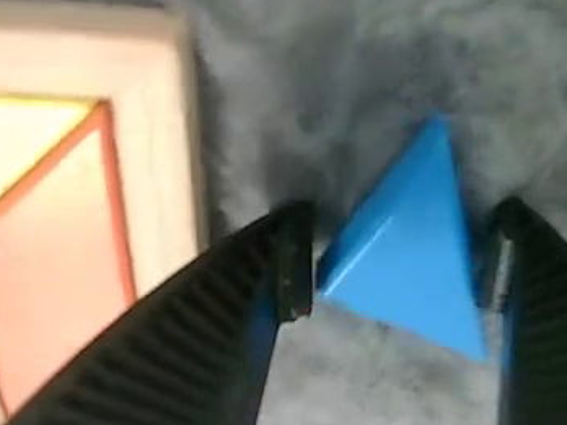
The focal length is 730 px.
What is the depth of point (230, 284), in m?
0.10
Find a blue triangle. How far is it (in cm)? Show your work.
Location: (404, 249)
Edges: (319, 265), (470, 235)
Span in the image = sqrt((470 - 319)^2 + (265 - 235)^2) = 154 px
Physical span ≈ 2.4 cm
Depth = focal length * physical span / span in the image = 730 * 2.4 / 154 = 11.4 cm
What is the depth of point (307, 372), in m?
0.13
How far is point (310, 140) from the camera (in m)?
0.10
